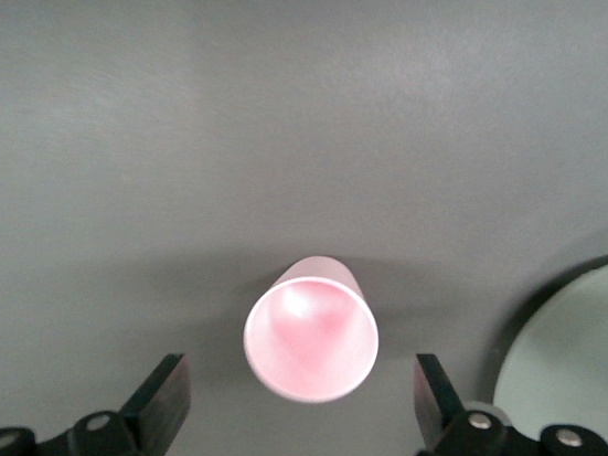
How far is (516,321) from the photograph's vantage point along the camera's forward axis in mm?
313

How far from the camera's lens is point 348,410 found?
336 millimetres

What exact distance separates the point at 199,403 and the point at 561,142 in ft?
1.096

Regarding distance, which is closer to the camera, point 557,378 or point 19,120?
point 557,378

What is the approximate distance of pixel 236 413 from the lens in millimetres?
343

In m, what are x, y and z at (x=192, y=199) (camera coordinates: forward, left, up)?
(0.314, 0.081, 0.021)

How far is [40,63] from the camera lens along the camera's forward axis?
0.304m

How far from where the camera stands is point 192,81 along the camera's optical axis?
0.298 metres

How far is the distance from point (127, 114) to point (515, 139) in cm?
27.4

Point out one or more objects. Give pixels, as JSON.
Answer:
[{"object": "cup", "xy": [312, 337]}]

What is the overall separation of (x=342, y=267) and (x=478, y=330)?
119 mm

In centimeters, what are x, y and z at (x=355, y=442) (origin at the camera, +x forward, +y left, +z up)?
(34.1, -4.2, -17.2)

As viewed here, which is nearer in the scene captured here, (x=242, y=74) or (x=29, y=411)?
(x=242, y=74)

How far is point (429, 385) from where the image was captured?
0.416 ft

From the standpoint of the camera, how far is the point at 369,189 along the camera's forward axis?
0.995ft

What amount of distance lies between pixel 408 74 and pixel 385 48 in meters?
0.024

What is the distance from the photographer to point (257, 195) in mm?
310

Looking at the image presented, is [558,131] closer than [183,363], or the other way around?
[183,363]
